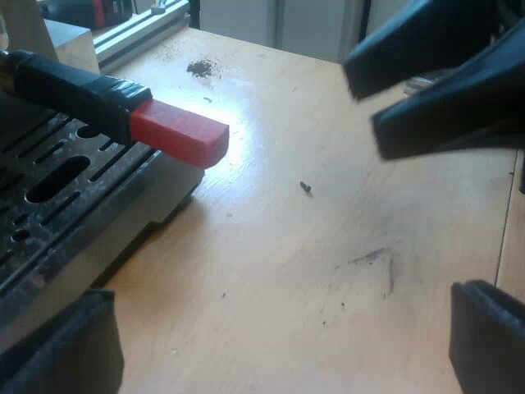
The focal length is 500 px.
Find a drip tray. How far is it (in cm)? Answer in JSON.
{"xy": [83, 194], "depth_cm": 34.5}
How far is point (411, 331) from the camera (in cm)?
34.4
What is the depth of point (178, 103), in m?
0.556
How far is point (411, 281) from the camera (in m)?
0.378
